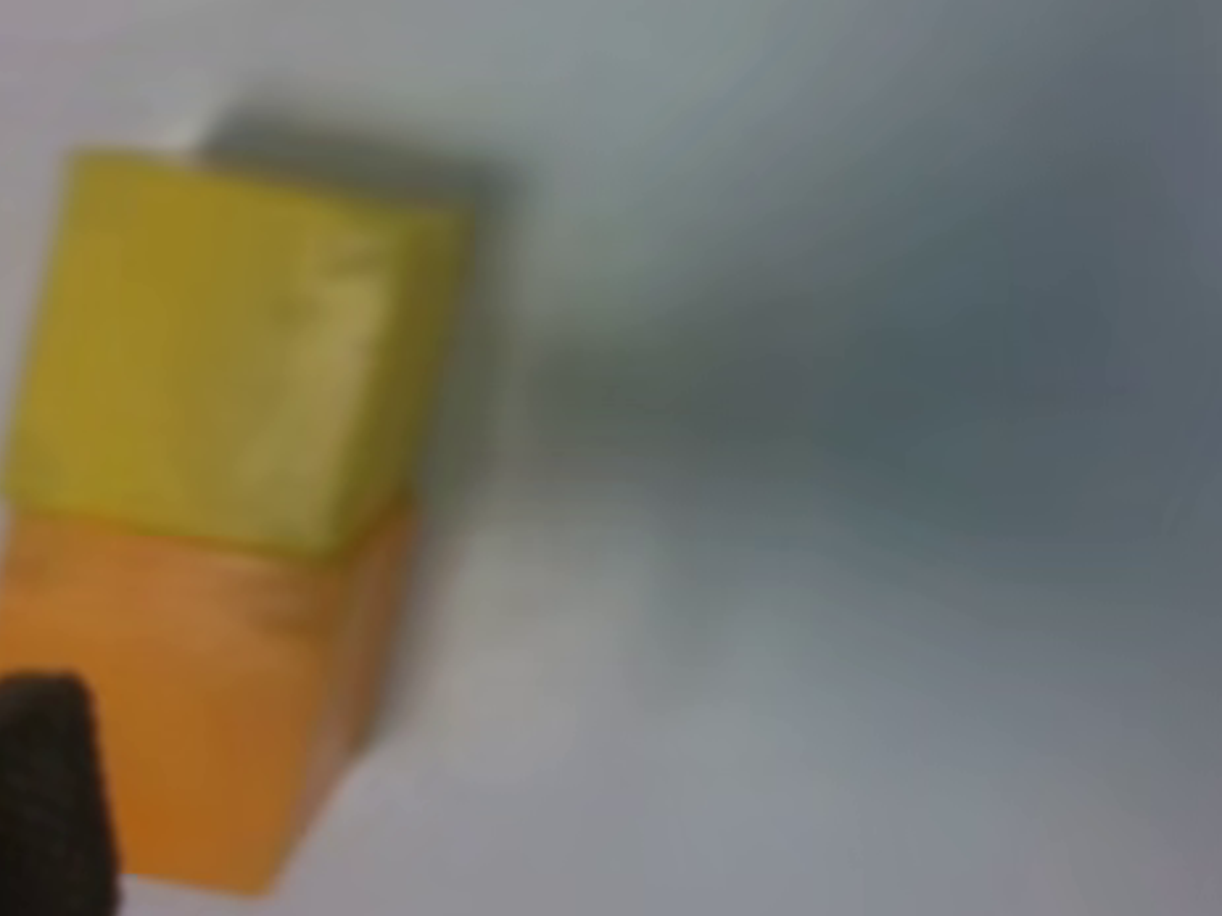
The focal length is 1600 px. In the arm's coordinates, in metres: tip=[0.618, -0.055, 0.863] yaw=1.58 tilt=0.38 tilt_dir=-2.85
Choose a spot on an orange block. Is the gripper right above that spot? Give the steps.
Orange block: pixel (230, 666)
Where the gripper would land: (722, 523)
Offset right in the image ≈ -0.052 m
Offset up in the image ≈ -0.009 m
Image right, in the arm's axes = (cos(yaw), sin(yaw)) = (cos(1.58), sin(1.58)) = (-0.009, 1.000)
Image up, in the arm's axes = (-sin(yaw), cos(yaw)) = (-1.000, -0.009)
Move = offset right × image right + offset up × image up = -0.052 × (-0.009, 1.000) + (-0.009) × (-1.000, -0.009) = (0.009, -0.052) m
New position = tip + move = (0.618, -0.055) + (0.009, -0.052) = (0.627, -0.107) m
Distance to move = √(0.009² + (-0.052)²) = 0.053 m
Lined up (within 0.02 m)? 0.053 ≥ 0.02, so no
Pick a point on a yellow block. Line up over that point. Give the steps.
Yellow block: pixel (236, 352)
Where the gripper would land: (722, 523)
Offset right in the image ≈ -0.052 m
Offset up in the image ≈ 0.024 m
Image right, in the arm's axes = (cos(yaw), sin(yaw)) = (cos(1.58), sin(1.58)) = (-0.009, 1.000)
Image up, in the arm's axes = (-sin(yaw), cos(yaw)) = (-1.000, -0.009)
Move = offset right × image right + offset up × image up = -0.052 × (-0.009, 1.000) + 0.024 × (-1.000, -0.009) = (-0.024, -0.052) m
New position = tip + move = (0.618, -0.055) + (-0.024, -0.052) = (0.594, -0.107) m
Distance to move = √((-0.024)² + (-0.052)²) = 0.057 m
Lined up to begin with (within 0.02 m)? 0.057 ≥ 0.02, so no
